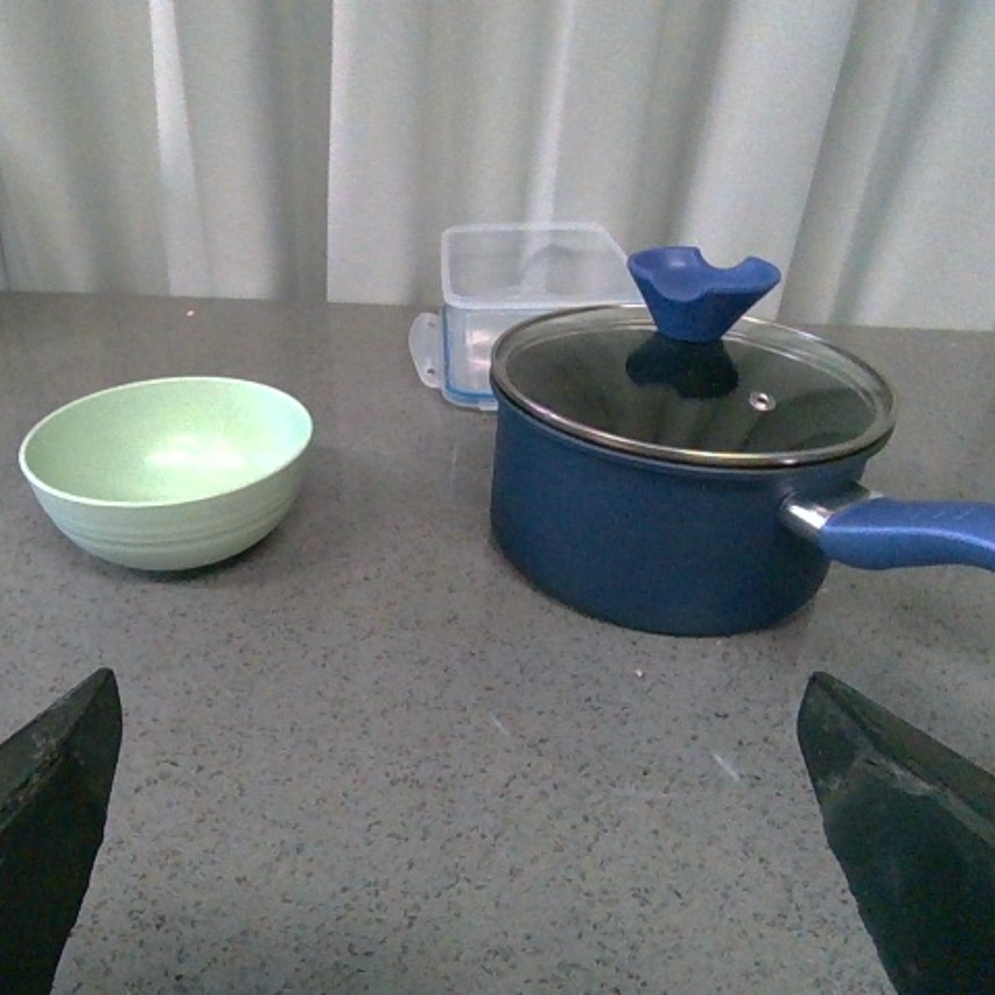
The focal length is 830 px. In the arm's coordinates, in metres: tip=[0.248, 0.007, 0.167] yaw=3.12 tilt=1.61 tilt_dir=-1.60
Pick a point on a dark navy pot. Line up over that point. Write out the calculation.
Dark navy pot: pixel (685, 488)
Where the gripper would land: below the picture
Error right in the picture ≈ 0.104 m
Error up in the picture ≈ 0.196 m
Picture right, in the arm's axes = (cos(yaw), sin(yaw)) = (cos(3.12), sin(3.12)) = (-1.000, 0.022)
Picture up, in the arm's axes = (-sin(yaw), cos(yaw)) = (-0.022, -1.000)
Move = error right × picture right + error up × picture up = 0.104 × (-1.000, 0.022) + 0.196 × (-0.022, -1.000) = (-0.108, -0.194) m
Target = tip + move = (0.248, 0.007) + (-0.108, -0.194) = (0.140, -0.187) m
Distance to move = √((-0.108)² + (-0.194)²) = 0.222 m
Lined up before moving (within 0.02 m)? 0.222 ≥ 0.02, so no
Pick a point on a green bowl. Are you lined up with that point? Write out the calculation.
Green bowl: pixel (171, 469)
Where the gripper would land: below the picture
Error right in the picture ≈ -0.122 m
Error up in the picture ≈ 0.323 m
Picture right, in the arm's axes = (cos(yaw), sin(yaw)) = (cos(3.12), sin(3.12)) = (-1.000, 0.022)
Picture up, in the arm's axes = (-sin(yaw), cos(yaw)) = (-0.022, -1.000)
Move = error right × picture right + error up × picture up = -0.122 × (-1.000, 0.022) + 0.323 × (-0.022, -1.000) = (0.115, -0.326) m
Target = tip + move = (0.248, 0.007) + (0.115, -0.326) = (0.363, -0.319) m
Distance to move = √(0.115² + (-0.326)²) = 0.346 m
Lined up (within 0.02 m)? 0.346 ≥ 0.02, so no
